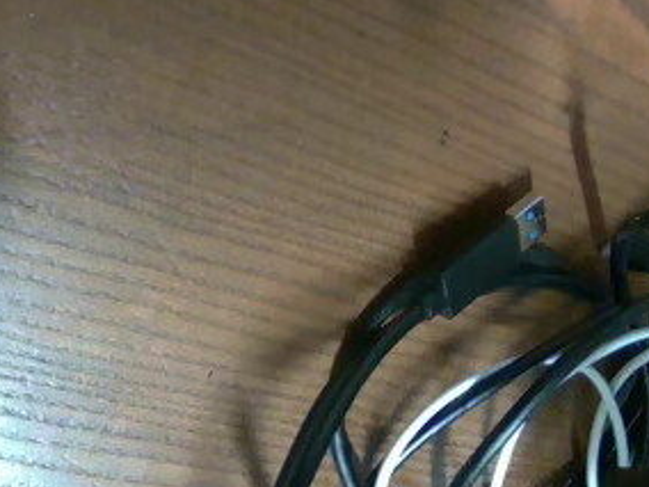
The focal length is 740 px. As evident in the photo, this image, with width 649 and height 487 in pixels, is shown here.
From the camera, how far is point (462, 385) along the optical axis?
0.682ft

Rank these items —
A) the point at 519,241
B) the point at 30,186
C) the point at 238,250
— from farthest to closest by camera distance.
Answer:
the point at 519,241 > the point at 238,250 > the point at 30,186

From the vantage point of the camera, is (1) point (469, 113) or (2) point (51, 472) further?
(1) point (469, 113)

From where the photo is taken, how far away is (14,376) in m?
0.15

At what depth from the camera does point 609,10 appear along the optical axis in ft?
0.65

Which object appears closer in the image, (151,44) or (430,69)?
(151,44)

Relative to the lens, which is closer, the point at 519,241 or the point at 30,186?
the point at 30,186

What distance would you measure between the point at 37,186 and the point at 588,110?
14.5 cm

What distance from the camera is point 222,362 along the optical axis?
0.18 meters

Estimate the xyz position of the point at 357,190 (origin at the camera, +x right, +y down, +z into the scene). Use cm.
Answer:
(0.7, -1.3, 17.9)

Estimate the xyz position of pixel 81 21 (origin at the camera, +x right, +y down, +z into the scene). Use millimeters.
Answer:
(-47, -43, 140)

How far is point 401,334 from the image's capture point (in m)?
0.18

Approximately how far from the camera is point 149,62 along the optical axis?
0.15 metres

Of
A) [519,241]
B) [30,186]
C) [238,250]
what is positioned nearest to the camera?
[30,186]

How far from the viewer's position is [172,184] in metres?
0.16

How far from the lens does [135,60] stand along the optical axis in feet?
0.48

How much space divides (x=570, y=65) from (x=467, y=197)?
0.04m

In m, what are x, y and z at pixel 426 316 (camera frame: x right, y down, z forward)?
(0.025, 0.018, 0.187)

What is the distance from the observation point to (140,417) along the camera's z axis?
170 millimetres

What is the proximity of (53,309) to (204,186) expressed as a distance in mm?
41

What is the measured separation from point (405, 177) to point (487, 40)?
0.04 metres

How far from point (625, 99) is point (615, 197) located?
2.8 centimetres

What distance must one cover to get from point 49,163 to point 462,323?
118 mm
